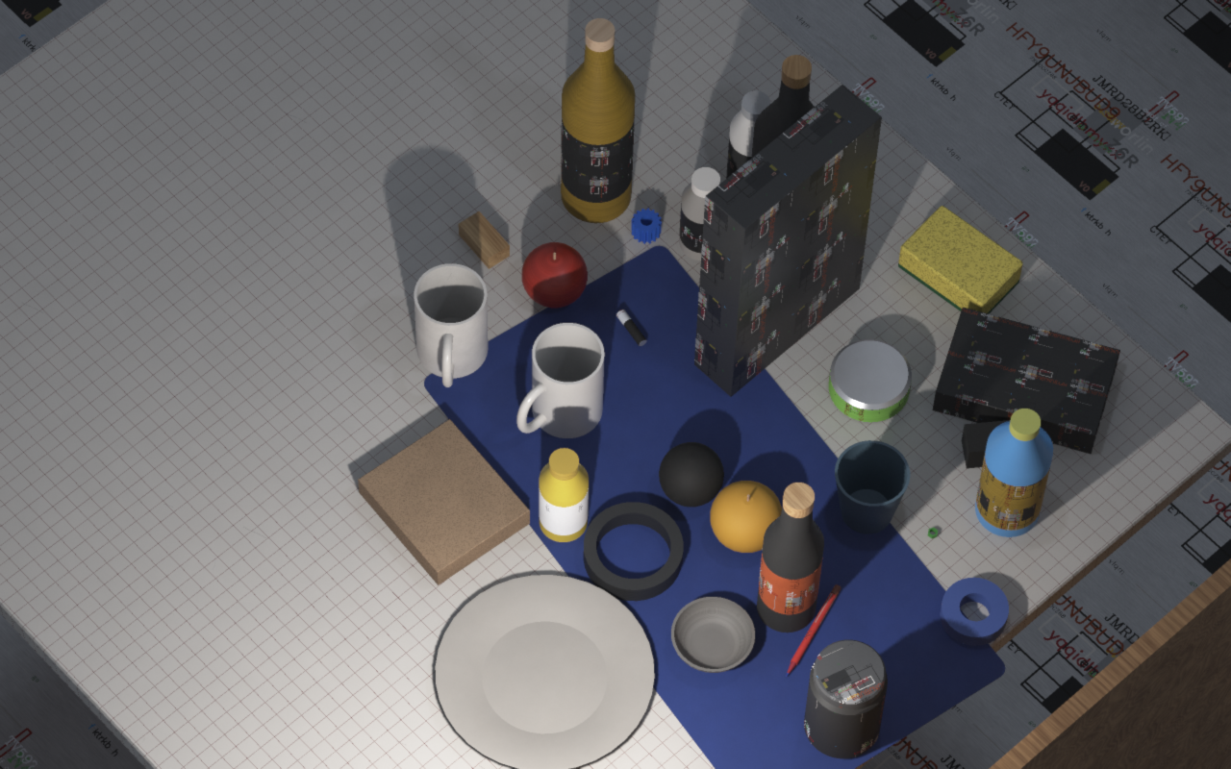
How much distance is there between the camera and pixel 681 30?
4.460 meters

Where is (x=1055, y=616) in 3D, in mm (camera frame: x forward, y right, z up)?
(4783, 520, -274)

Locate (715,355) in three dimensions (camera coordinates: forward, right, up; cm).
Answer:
(418.3, 10.4, 3.0)

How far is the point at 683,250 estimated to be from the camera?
14.142 ft

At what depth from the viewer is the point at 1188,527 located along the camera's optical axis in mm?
4847

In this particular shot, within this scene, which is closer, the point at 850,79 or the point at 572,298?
the point at 572,298

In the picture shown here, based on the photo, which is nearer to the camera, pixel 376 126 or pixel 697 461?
pixel 697 461

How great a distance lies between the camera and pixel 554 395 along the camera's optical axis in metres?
4.123

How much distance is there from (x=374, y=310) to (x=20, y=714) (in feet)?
2.504

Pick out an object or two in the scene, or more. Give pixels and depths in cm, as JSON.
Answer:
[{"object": "cup", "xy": [870, 484], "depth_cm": 415.9}, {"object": "sponge", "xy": [960, 262], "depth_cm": 426.6}]

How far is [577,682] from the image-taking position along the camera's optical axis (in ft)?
13.279

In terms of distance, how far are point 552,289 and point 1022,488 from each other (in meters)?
0.543

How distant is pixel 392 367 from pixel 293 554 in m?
0.241

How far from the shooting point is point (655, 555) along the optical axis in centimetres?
412.6

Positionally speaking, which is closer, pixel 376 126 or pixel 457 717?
pixel 457 717

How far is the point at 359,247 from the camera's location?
4310 mm

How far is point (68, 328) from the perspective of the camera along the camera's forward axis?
425.2cm

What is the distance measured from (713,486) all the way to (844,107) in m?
0.412
